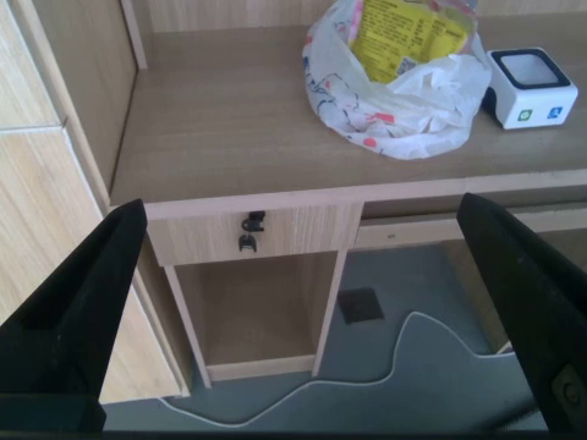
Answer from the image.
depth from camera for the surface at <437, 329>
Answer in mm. ~1150mm
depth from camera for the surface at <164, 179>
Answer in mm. ~492mm
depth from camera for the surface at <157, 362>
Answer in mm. ~757mm
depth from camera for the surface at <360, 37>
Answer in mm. ~551mm
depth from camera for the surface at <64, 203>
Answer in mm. ~446mm
